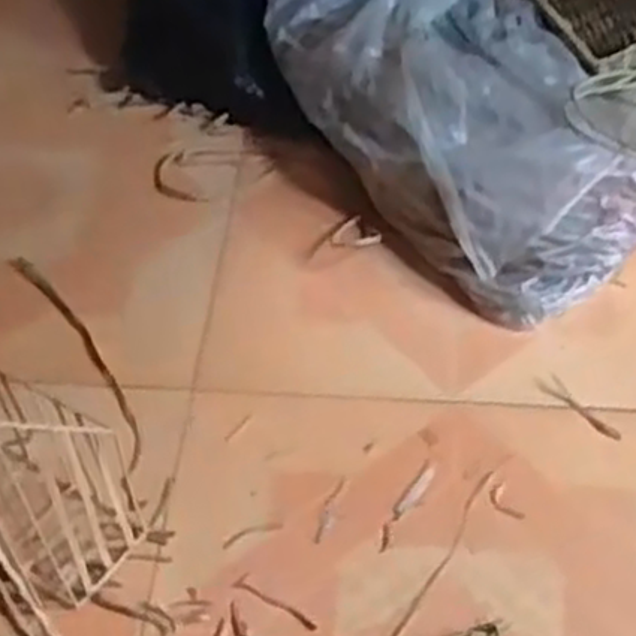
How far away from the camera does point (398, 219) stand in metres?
1.31

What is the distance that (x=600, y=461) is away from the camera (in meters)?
1.11

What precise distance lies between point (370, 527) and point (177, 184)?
0.58 m

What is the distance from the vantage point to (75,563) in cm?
99.7

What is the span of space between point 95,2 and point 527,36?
0.62 meters

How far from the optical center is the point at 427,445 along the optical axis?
3.649ft

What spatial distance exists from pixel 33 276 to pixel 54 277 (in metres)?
0.03

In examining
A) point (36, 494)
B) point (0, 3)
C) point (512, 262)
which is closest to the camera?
point (36, 494)

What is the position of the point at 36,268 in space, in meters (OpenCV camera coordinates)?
(-0.345, -0.057, 1.340)

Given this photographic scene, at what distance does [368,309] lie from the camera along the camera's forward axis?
4.089 feet

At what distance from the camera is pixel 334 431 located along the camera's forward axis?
3.715ft

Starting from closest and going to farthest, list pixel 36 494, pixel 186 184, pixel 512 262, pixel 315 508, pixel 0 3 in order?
pixel 36 494 → pixel 315 508 → pixel 512 262 → pixel 186 184 → pixel 0 3

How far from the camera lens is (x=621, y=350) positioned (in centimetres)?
120.1

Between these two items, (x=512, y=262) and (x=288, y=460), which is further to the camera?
(x=512, y=262)

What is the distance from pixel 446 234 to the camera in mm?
1268

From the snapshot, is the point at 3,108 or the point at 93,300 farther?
the point at 3,108

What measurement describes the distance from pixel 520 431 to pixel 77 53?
87.7 centimetres

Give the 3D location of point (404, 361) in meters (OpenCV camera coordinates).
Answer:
(0.098, 0.050, 1.189)

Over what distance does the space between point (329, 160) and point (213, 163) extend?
0.17 meters

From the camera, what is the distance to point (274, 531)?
1061 mm

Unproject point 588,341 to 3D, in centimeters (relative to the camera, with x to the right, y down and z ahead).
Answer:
(31.2, 2.8, 121.4)

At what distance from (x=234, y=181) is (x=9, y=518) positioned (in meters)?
0.61
